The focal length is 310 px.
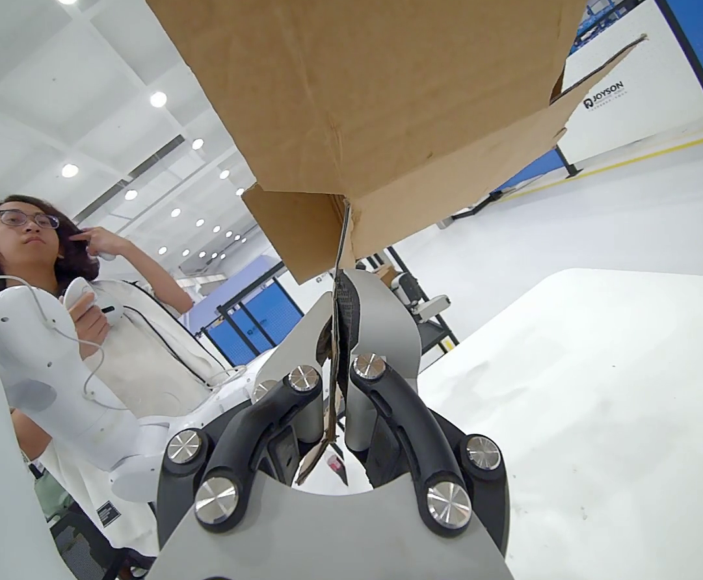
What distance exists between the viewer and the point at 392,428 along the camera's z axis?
2.96 inches

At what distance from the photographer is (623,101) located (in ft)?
8.027

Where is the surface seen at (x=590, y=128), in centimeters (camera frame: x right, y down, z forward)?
(216.1, -146.3, 278.9)

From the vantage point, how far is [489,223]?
3756mm

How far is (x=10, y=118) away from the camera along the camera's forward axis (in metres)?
2.713

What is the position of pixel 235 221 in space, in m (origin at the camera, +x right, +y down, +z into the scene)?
(-1.866, -1.009, 4.849)

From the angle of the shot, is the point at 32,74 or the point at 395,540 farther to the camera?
the point at 32,74

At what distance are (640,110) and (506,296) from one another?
6.583 ft

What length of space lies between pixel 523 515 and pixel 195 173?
5415 mm

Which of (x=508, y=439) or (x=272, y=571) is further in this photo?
(x=508, y=439)

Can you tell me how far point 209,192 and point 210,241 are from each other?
0.753 metres

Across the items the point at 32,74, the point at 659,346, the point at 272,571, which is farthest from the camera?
the point at 32,74

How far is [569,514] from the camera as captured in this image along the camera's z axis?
0.940ft

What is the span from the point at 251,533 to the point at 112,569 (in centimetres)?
166.9

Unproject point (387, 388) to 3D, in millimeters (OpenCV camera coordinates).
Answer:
(8, 26, 81)

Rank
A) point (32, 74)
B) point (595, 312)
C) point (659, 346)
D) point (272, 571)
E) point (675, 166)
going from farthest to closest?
point (32, 74), point (675, 166), point (595, 312), point (659, 346), point (272, 571)

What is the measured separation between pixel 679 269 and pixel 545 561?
166.8 centimetres

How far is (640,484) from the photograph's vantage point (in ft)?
0.877

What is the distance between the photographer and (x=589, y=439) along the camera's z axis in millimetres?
334

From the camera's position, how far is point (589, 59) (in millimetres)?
2459

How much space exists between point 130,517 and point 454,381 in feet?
2.264

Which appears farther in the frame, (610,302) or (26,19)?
(26,19)

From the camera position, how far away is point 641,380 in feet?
1.142
